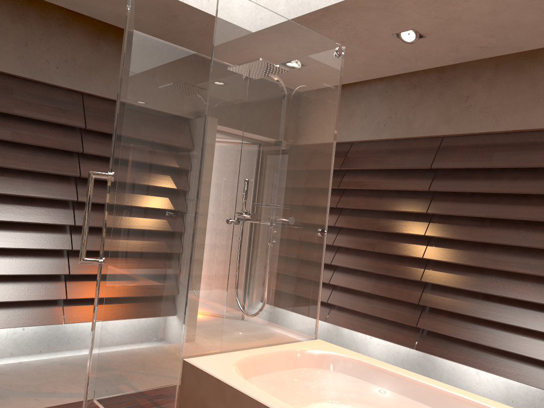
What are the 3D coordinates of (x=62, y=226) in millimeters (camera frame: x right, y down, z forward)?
(-1624, 171, 3660)

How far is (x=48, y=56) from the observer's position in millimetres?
3519

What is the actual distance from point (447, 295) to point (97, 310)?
2.82m

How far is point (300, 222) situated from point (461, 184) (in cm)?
181

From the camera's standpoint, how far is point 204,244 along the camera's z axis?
2.16m

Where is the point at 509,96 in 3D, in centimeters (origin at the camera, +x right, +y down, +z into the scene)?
(181, -82, 359)

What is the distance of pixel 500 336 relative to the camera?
3.44m

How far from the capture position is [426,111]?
4.10 meters

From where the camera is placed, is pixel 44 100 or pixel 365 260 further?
pixel 365 260

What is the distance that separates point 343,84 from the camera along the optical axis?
177 inches

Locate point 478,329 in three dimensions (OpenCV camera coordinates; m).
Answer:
(1.57, 0.95, 3.57)

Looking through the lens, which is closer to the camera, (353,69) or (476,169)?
(476,169)

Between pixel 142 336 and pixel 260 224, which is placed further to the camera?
pixel 142 336

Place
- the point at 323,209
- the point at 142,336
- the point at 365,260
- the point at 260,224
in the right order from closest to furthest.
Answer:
the point at 260,224
the point at 323,209
the point at 142,336
the point at 365,260

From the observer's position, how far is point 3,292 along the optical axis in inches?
132

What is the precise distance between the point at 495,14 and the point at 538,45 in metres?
0.61

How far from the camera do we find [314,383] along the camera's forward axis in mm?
2192

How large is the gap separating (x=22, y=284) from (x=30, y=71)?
5.11ft

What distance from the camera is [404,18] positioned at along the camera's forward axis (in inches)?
117

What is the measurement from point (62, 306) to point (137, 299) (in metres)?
1.22

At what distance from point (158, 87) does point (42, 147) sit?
1218 millimetres

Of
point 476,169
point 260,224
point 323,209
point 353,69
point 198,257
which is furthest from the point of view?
point 353,69

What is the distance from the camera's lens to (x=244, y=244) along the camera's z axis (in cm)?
232
